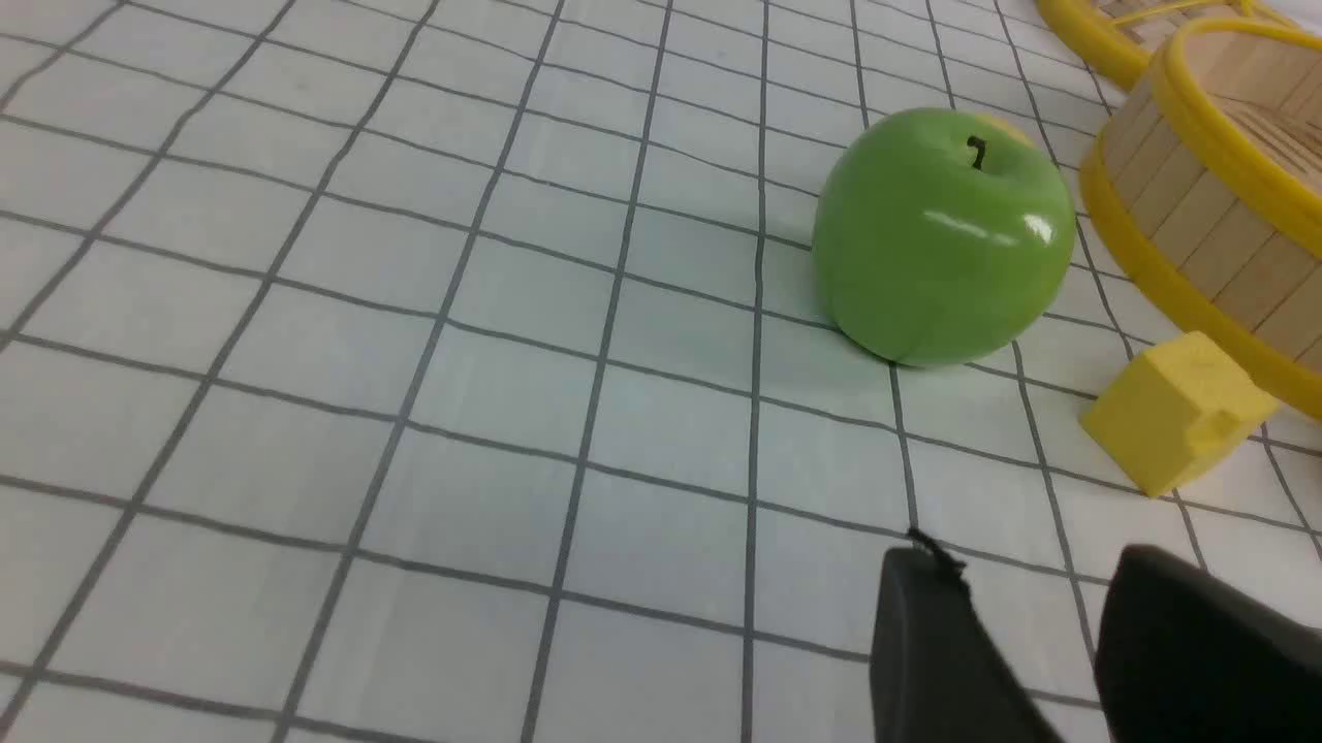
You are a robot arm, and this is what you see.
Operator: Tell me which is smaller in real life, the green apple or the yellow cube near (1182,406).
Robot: yellow cube
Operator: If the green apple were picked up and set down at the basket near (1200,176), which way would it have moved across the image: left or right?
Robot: right
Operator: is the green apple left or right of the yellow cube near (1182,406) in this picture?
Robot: left
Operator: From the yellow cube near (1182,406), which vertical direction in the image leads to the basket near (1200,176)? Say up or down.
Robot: up
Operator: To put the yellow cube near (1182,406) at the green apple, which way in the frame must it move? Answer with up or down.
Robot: up
